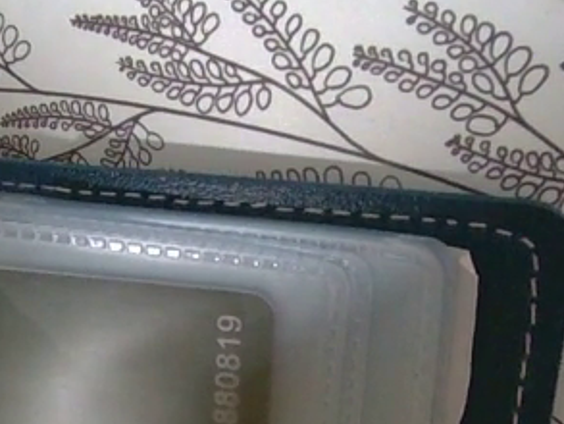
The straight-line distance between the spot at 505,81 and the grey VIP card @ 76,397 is 2.3in.
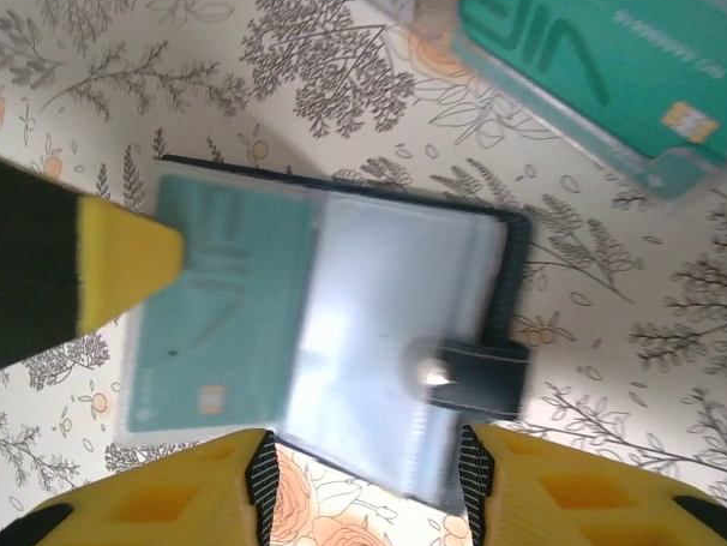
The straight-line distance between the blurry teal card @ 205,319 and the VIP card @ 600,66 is 5.5in.
